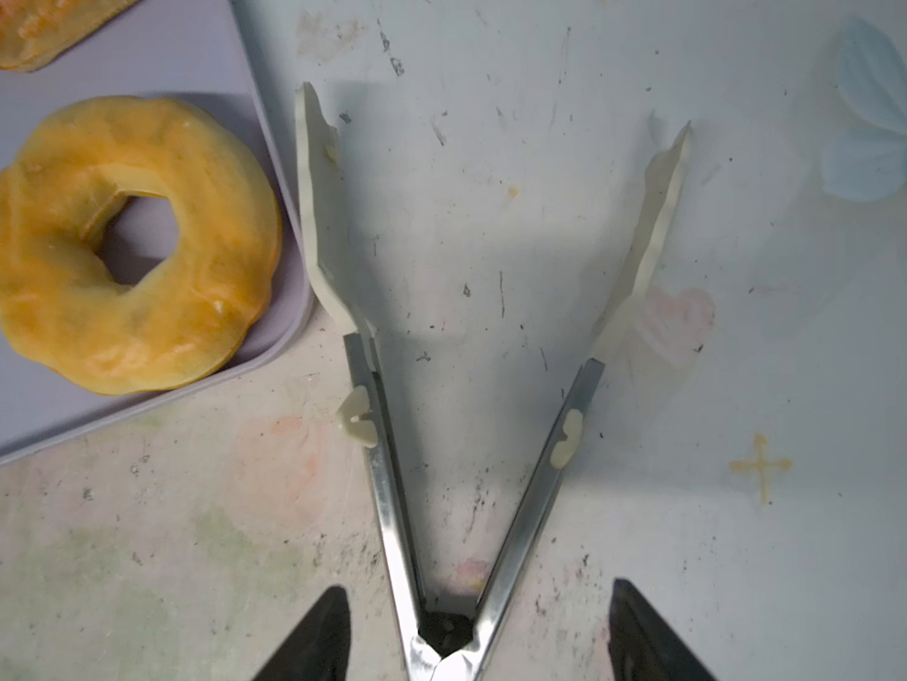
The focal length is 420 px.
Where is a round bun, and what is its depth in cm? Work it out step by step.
Pixel: (148, 335)
Endpoints: (116, 96), (146, 390)
Span in pixels = √((146 - 116)² + (390 - 96)²) = 296 px
Physical span ≈ 10.1 cm
Depth = focal length · physical span / span in pixels = 420 · 10.1 / 296 = 14.3 cm
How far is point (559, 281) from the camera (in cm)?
17.9
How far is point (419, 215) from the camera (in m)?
0.18
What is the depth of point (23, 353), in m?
0.15
